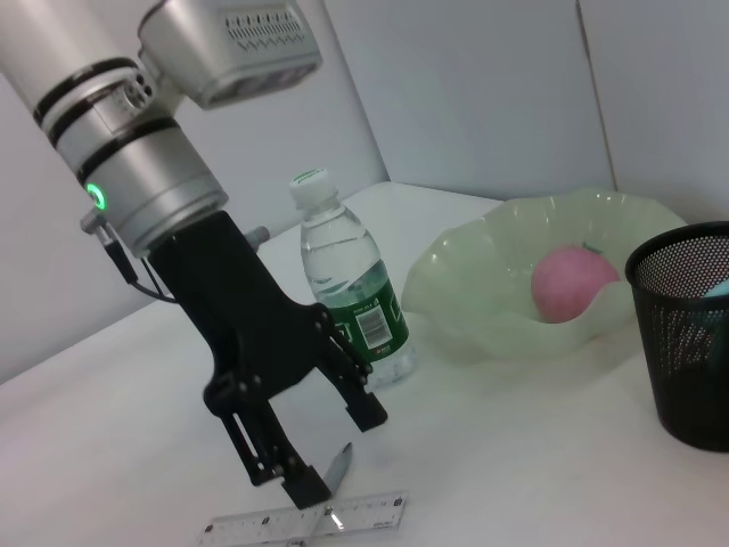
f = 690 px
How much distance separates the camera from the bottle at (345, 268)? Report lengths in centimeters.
50.9 cm
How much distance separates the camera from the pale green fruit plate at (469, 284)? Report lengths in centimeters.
61.1 cm
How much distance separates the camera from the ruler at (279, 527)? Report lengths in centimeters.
45.1 cm
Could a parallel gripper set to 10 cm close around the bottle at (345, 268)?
Yes
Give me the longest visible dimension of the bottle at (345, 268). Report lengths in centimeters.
17.8 cm
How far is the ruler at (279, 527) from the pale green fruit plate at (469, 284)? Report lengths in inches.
10.5 in
